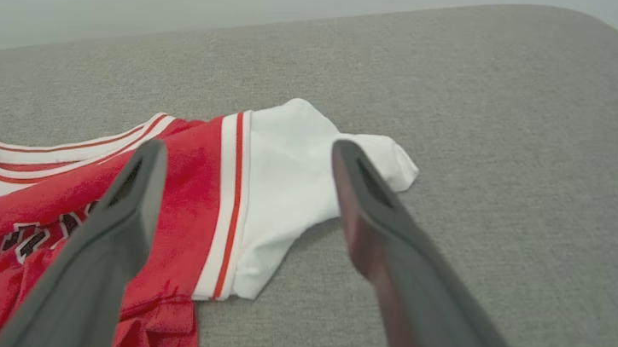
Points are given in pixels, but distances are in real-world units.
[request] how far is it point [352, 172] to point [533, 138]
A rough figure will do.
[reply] Approximately 25 cm
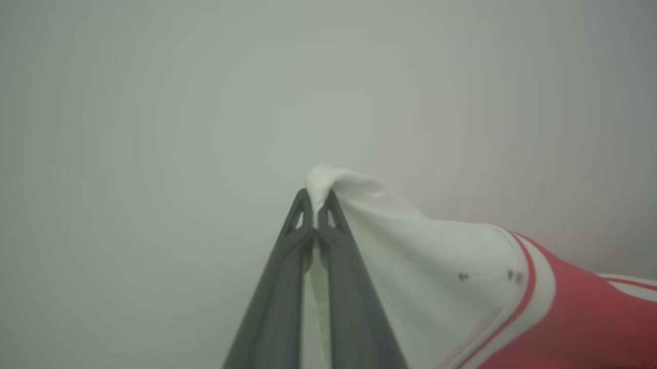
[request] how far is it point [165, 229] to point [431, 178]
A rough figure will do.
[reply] Approximately 24 cm
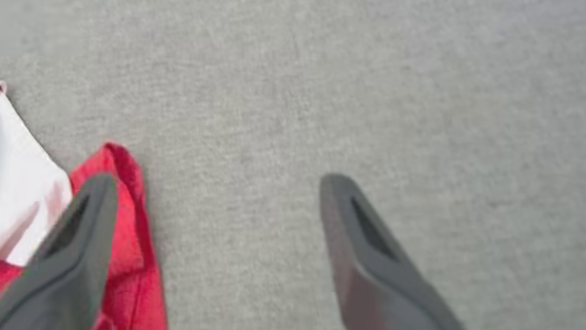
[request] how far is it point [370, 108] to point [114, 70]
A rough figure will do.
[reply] Approximately 14 cm
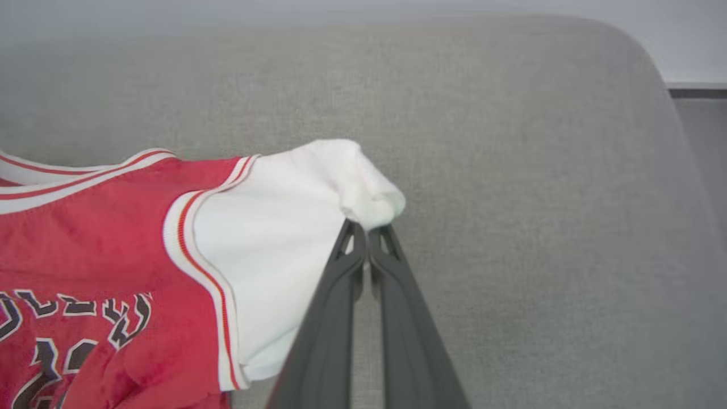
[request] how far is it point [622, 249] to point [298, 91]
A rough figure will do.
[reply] Approximately 30 cm
